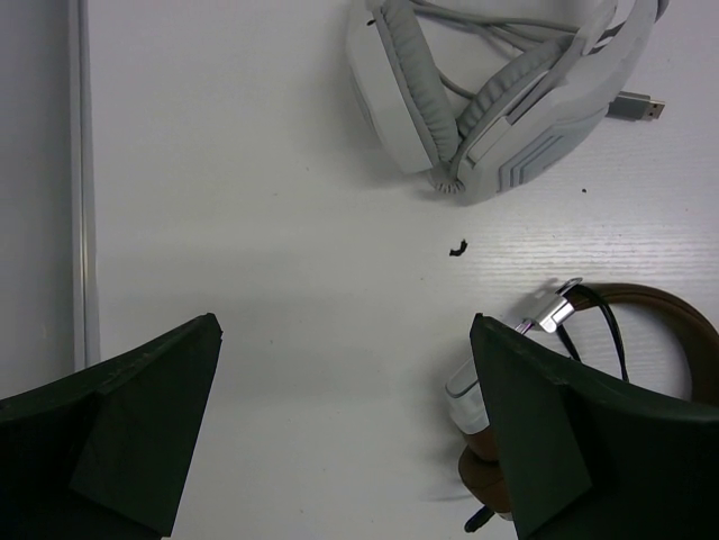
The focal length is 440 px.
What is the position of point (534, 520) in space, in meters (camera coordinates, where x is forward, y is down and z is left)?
(0.097, 0.056, -0.038)

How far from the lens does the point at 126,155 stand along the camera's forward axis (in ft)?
1.231

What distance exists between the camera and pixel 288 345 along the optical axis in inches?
14.20

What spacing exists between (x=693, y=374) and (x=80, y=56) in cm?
56.6

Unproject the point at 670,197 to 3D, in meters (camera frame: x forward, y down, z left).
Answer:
(0.326, -0.055, -0.229)

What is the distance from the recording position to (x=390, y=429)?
353 mm

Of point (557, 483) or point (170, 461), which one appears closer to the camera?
point (557, 483)

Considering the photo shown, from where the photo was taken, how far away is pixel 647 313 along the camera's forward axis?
0.327 m

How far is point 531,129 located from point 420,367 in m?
0.192

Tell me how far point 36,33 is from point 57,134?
0.304ft

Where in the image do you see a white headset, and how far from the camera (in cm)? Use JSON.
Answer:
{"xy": [484, 101], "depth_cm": 26.6}

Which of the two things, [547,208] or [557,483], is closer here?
[557,483]

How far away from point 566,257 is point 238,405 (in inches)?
11.37

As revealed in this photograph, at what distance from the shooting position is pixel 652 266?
12.90 inches

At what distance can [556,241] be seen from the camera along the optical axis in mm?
336

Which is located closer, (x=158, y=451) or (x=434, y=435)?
(x=158, y=451)

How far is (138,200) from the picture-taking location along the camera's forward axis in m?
0.374

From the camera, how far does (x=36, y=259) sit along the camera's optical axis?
420mm
